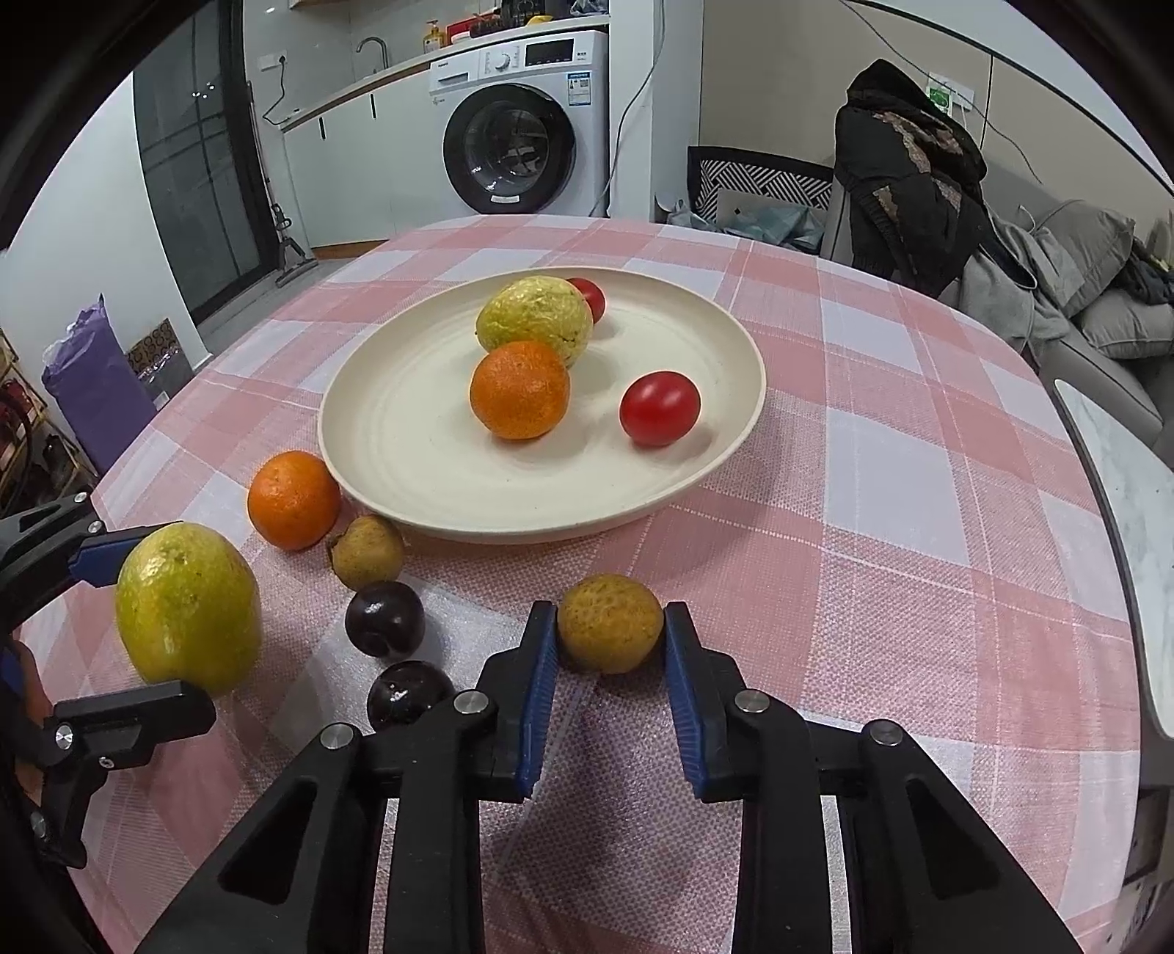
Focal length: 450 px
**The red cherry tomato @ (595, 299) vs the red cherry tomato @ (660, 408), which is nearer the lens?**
The red cherry tomato @ (660, 408)

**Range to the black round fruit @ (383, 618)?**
Around 114 millimetres

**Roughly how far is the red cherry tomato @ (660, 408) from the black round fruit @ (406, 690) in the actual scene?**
Around 125 millimetres

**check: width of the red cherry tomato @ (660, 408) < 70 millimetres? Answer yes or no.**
Yes

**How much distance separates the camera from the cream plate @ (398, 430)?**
Around 186 millimetres

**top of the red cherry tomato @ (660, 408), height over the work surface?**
Around 30 millimetres

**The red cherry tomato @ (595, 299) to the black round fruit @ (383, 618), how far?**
Around 187 millimetres

